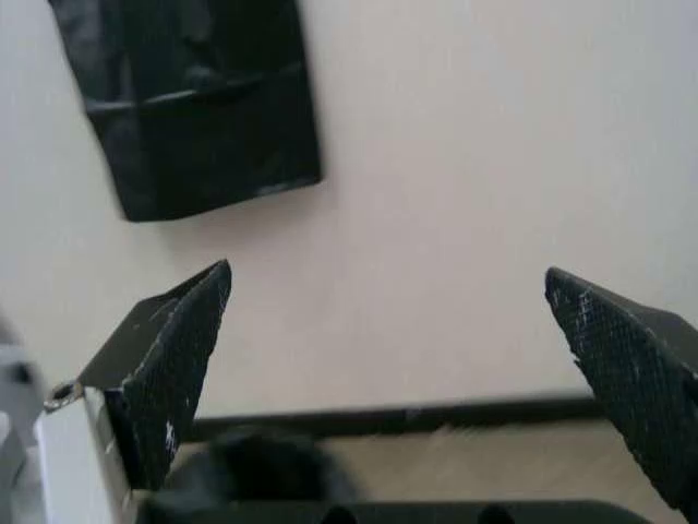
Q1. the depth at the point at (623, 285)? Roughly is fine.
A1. About 516 millimeters.

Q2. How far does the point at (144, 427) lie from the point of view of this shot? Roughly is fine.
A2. About 72 millimeters.

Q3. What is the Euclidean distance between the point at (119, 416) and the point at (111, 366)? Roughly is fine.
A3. About 9 millimeters.

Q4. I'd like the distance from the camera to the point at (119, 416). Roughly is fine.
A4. About 68 millimeters.

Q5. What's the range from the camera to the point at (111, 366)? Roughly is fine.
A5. About 72 millimeters.

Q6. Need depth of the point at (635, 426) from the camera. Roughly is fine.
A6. About 83 millimeters.

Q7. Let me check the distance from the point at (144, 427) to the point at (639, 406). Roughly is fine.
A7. About 110 millimeters.

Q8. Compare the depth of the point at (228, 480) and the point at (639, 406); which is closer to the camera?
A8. The point at (639, 406).

